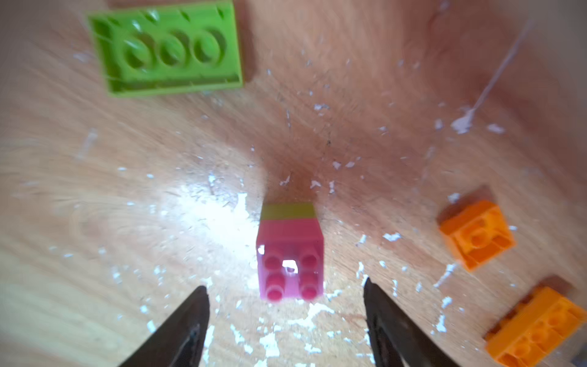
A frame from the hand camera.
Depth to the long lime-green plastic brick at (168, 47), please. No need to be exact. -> I'd estimate 4 inches.
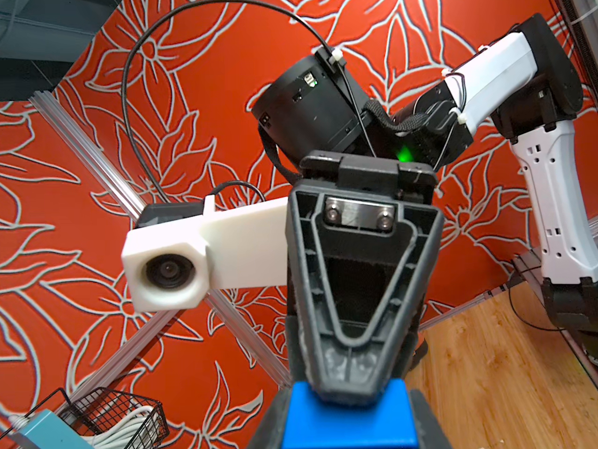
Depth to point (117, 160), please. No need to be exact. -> I'd estimate 35 inches.
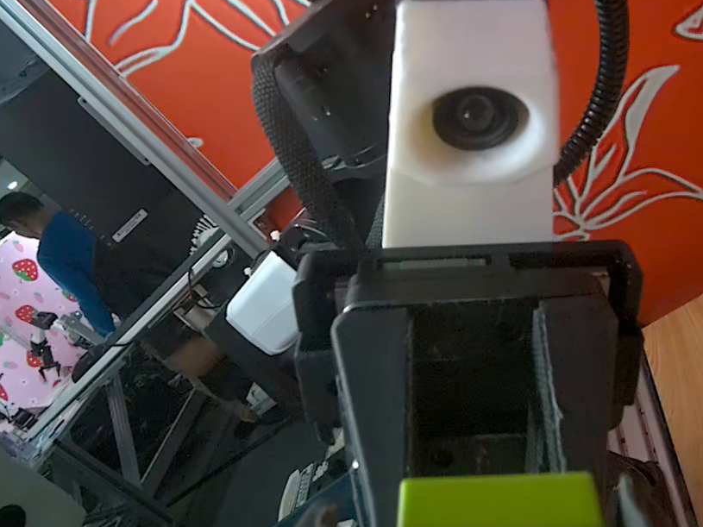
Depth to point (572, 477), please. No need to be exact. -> I'd estimate 3 inches.
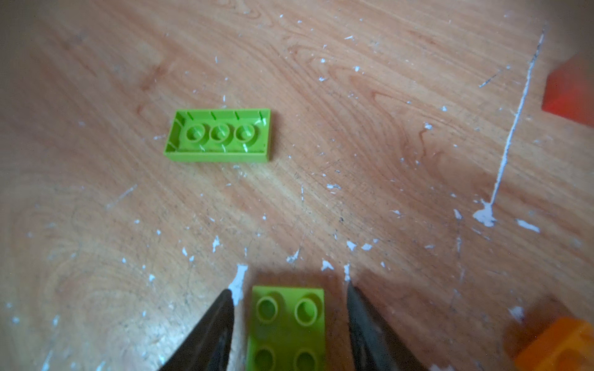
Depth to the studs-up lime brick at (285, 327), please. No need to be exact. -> I'd estimate 3 inches.
